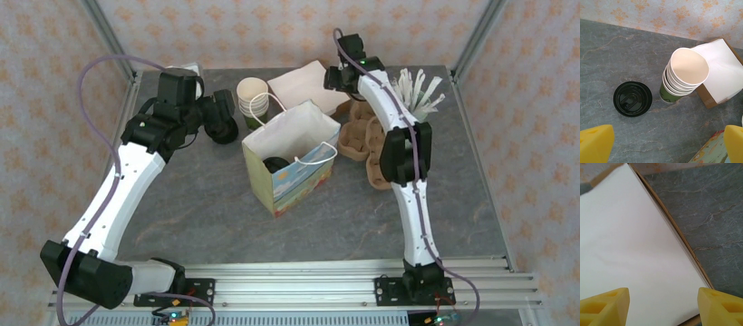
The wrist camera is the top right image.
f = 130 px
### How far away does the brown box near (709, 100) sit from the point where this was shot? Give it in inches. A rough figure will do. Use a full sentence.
The range from the camera to the brown box near (709, 100) is 16 inches.

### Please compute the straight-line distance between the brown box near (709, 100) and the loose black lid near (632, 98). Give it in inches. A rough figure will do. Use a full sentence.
A straight line from the brown box near (709, 100) to the loose black lid near (632, 98) would be 9 inches long.

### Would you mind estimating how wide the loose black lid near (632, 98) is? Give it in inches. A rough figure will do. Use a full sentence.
The breadth of the loose black lid near (632, 98) is about 4 inches.

